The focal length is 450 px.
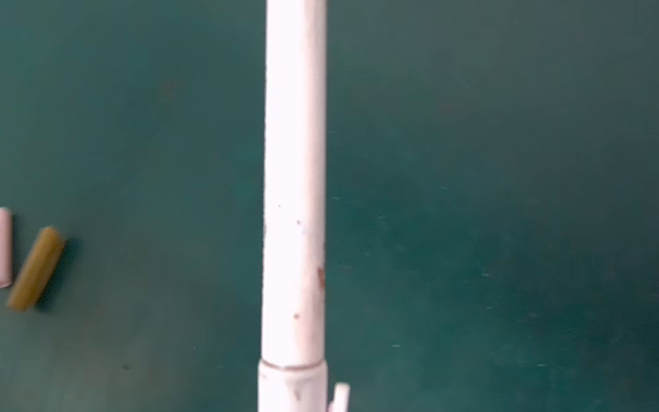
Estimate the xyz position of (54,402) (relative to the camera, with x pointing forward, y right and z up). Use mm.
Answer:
(281, -184, -123)

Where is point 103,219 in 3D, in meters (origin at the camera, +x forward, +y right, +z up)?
(0.317, -0.162, -0.010)

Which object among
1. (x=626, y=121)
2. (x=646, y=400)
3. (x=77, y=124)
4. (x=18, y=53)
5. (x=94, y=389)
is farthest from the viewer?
(x=18, y=53)

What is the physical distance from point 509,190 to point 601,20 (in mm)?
95

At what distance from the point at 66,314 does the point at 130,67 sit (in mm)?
181

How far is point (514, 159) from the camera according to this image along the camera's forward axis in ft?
0.796

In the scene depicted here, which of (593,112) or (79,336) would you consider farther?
(79,336)

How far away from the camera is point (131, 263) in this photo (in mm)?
297

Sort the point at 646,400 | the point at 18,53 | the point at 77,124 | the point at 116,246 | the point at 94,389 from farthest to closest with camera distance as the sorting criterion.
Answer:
1. the point at 18,53
2. the point at 77,124
3. the point at 116,246
4. the point at 94,389
5. the point at 646,400

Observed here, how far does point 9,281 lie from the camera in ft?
1.061

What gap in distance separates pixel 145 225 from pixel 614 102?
0.276m

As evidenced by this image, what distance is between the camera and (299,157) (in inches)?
3.24

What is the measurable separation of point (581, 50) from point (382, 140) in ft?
0.349

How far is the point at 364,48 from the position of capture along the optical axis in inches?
11.55

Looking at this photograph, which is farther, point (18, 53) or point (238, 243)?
point (18, 53)

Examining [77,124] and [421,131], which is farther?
[77,124]

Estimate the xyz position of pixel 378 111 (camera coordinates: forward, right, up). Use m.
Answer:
(0.276, 0.028, 0.049)

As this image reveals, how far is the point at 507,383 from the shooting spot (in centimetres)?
20.8

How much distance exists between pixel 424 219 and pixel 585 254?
75 mm

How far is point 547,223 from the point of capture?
0.745ft

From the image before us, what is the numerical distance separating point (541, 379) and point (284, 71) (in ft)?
0.610

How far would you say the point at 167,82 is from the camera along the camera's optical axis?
0.339m

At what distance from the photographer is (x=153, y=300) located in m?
0.282
